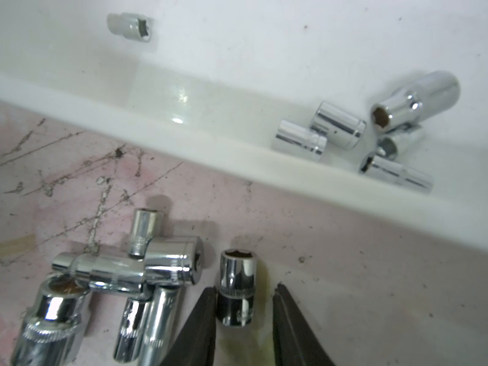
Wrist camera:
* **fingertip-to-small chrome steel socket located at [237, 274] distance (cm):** 1.4
